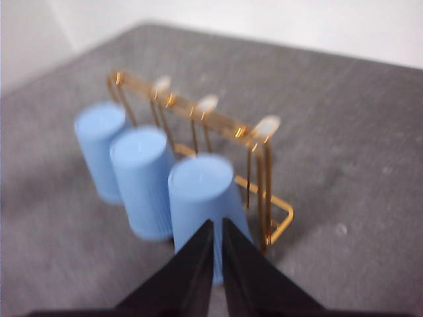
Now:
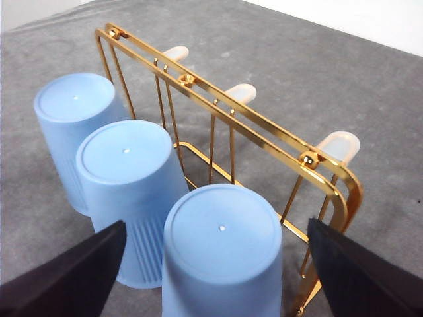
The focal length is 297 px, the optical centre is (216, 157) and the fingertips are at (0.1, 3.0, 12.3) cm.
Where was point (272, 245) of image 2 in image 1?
[227, 179]
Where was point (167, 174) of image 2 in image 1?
[166, 159]
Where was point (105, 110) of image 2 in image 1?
[122, 127]
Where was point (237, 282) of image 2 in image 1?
[208, 199]
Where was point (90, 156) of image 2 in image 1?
[118, 152]
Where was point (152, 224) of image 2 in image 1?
[161, 188]
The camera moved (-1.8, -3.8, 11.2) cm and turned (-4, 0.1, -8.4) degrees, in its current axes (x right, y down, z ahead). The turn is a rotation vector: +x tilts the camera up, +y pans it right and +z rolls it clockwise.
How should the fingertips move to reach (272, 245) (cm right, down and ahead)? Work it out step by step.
Same point in image 1: (227, 179)
Lens distortion: small
With the camera's turn undone = (227, 179) rotated by (4, -0.1, 8.4) degrees = (225, 160)
Disparity in y = 160 − 245 = -85 px
Pixels from centre = 160 − 157 = 3 px
Depth = (focal length × move down − pixels from centre × move ahead) / disparity = (297 × (-3.8) − 3 × 11.2) / (-85) = (-1128.6 − 33.6) / (-85) = -1162.2 / (-85) = 13.7 cm
Right of the camera = (x − centre x) × depth / focal length = (272 − 216) × 13.7 / 297 = 2.6 cm
Down from the camera = (y − centre y) × depth / focal length = (245 − 157) × 13.7 / 297 = 4.1 cm
Offset = (right, down, depth) − fingertips = (2.6, 4.1, 13.7) − (0.1, 3.0, 12.3) = (2.5, 1.1, 1.4) cm
Would the fingertips close on that exact spot? maybe
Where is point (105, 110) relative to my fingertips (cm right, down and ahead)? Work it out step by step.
Same point in image 1: (122, 127)
Lens distortion: small
With the camera's turn undone = (122, 127) rotated by (4, -0.1, 8.4) degrees = (127, 92)
Disparity in x = 127 − 105 = 22 px
Pixels from centre = 127 − 216 = -89 px
Depth = (focal length × move right − pixels from centre × move ahead) / disparity = (297 × (-1.8) − (-89) × 11.2) / 22 = (-534.6 − (-996.8)) / 22 = 462.2 / 22 = 21.0 cm
Right of the camera = (x − centre x) × depth / focal length = (105 − 216) × 21.0 / 297 = -7.8 cm
Down from the camera = (y − centre y) × depth / focal length = (110 − 157) × 21.0 / 297 = -3.3 cm
Offset = (right, down, depth) − fingertips = (-7.8, -3.3, 21.0) − (0.1, 3.0, 12.3) = (-7.9, -6.3, 8.7) cm
Would the fingertips close on that exact spot? no
